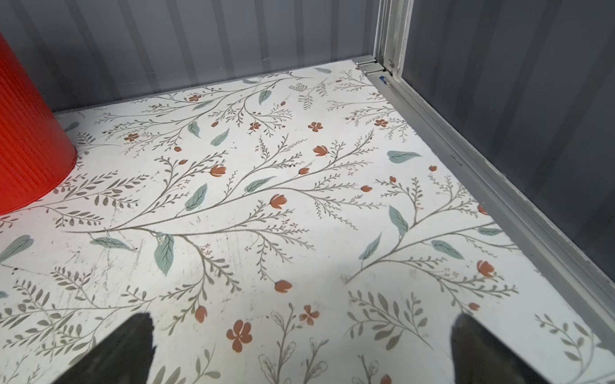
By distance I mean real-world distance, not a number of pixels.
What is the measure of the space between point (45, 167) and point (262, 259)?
23.0 centimetres

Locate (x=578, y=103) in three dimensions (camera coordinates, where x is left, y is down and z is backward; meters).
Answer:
(-0.221, -0.069, -0.244)

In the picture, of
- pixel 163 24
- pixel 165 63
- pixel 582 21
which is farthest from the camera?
pixel 165 63

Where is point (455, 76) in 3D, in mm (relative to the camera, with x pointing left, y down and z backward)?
(-186, -138, -372)

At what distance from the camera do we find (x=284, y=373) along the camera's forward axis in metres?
0.189

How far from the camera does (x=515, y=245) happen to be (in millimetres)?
235

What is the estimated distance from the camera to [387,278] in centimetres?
22.3

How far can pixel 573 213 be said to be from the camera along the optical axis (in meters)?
0.277

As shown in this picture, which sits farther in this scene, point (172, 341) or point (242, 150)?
point (242, 150)

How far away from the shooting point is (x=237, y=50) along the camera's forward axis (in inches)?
16.97

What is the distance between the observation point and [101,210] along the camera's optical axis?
0.273 m

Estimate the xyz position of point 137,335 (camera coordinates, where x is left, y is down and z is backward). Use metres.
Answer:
(0.047, 0.037, -0.087)

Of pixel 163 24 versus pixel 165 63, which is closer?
pixel 163 24

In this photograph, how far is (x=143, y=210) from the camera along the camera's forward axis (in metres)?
0.271

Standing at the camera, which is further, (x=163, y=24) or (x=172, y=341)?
(x=163, y=24)

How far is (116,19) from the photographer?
363 mm

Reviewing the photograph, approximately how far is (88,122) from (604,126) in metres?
0.518

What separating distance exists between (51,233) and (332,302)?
24.3 centimetres

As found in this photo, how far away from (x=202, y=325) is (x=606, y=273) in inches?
12.76

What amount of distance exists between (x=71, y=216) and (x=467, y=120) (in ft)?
1.428

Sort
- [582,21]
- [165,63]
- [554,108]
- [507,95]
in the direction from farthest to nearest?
[165,63] > [507,95] > [554,108] > [582,21]

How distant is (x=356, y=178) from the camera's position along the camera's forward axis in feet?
0.936

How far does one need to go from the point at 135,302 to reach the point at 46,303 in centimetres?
6.5
